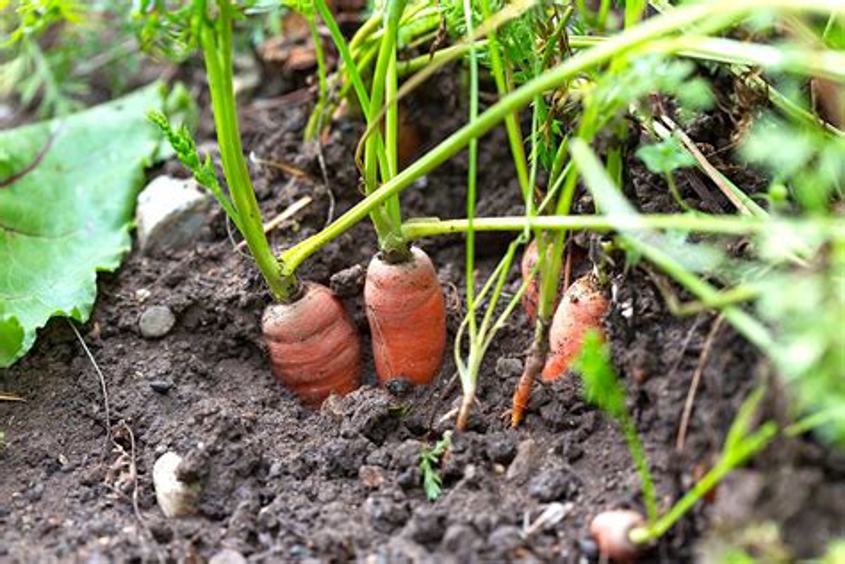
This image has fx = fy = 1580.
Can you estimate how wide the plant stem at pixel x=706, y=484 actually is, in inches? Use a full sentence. For the plant stem at pixel x=706, y=484, the width is 0.2 inches.
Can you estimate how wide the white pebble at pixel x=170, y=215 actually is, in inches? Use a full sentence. For the white pebble at pixel x=170, y=215, the width is 1.3 inches.
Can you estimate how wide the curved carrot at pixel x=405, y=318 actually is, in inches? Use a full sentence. For the curved carrot at pixel x=405, y=318, the width is 1.3 inches.
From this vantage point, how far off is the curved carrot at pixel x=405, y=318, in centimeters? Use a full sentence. In camera coordinates, the curved carrot at pixel x=405, y=318 has a depth of 66.4 centimeters.
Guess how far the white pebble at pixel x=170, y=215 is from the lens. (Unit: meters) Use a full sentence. In camera coordinates, the white pebble at pixel x=170, y=215 has a depth of 0.741 meters.
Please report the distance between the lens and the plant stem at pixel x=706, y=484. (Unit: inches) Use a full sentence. Measured from the camera, the plant stem at pixel x=706, y=484 is 20.6 inches away.
